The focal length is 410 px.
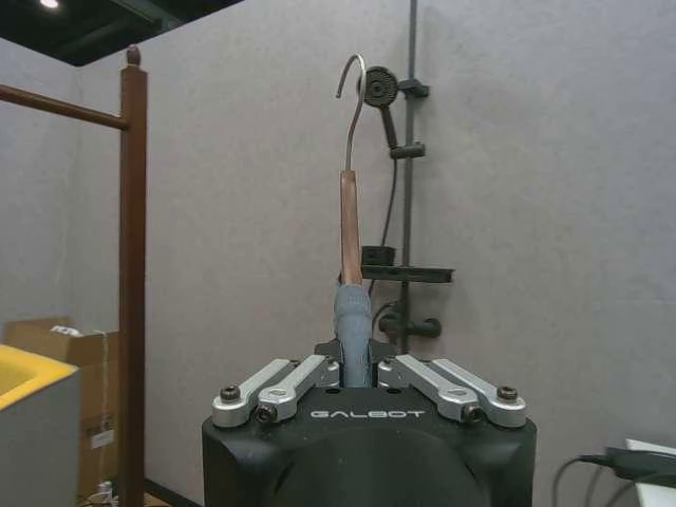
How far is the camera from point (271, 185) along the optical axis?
1600 mm

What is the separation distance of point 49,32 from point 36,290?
104.40 inches

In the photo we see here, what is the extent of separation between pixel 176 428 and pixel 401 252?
54.21 inches

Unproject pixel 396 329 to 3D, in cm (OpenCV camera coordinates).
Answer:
(18.8, 21.7, 123.8)

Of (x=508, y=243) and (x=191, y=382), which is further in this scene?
(x=191, y=382)

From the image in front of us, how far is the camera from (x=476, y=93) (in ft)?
3.936

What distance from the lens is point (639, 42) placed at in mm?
1000

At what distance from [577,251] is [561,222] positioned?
86 mm

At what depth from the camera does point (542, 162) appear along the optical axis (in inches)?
43.66

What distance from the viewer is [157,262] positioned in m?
1.971

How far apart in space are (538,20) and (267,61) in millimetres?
965

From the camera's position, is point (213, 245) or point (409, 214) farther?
point (213, 245)

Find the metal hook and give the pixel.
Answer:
(362, 79)

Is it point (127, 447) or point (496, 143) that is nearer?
point (127, 447)

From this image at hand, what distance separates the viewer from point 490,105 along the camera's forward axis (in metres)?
1.180

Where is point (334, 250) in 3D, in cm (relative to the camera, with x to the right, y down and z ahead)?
(0.3, -1.9, 144.7)

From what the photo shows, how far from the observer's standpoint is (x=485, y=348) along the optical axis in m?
1.182

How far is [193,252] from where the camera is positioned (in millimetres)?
1833
